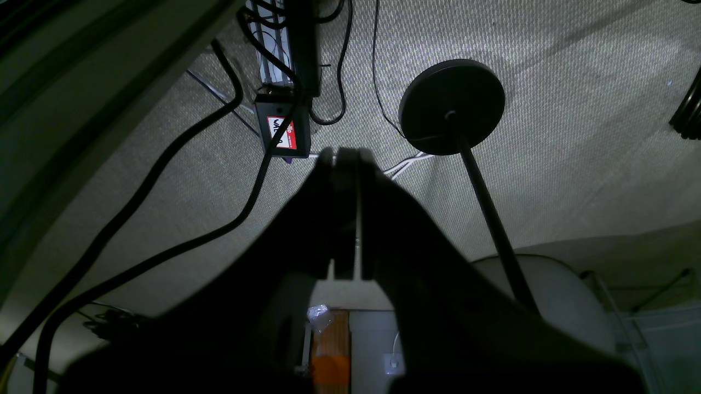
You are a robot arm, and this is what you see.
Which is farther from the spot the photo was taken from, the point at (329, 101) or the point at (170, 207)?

point at (170, 207)

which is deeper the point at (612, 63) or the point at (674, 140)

point at (674, 140)

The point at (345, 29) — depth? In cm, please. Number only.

55.1

